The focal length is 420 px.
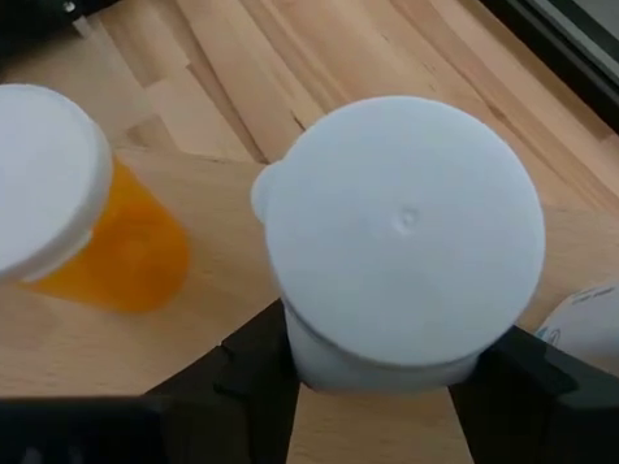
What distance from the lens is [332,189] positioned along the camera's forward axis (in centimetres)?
6.3

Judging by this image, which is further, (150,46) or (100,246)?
(150,46)

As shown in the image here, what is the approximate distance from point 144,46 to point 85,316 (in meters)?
0.306

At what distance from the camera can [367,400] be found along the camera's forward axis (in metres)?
0.131

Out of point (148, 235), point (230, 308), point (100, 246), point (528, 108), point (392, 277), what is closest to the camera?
point (392, 277)

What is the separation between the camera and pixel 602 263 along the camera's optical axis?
13.7 centimetres

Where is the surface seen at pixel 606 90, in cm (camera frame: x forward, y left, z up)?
(31.3, -23.2, 11.1)

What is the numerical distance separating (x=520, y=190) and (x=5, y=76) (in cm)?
44.7

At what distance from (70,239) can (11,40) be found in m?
0.373

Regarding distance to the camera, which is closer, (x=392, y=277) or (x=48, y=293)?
(x=392, y=277)

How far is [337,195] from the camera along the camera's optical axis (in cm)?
6.2

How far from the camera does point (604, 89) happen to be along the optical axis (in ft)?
1.029

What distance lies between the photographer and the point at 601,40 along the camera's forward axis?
331 millimetres

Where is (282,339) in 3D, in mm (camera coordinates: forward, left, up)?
(79, 5, -20)

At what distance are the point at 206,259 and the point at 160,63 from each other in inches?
11.16

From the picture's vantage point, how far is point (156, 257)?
0.424 ft

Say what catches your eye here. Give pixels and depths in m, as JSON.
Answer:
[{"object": "orange bottle", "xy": [52, 206], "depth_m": 0.087}, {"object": "white-capped bottle", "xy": [406, 246], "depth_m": 0.060}]

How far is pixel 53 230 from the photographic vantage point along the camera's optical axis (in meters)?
0.086
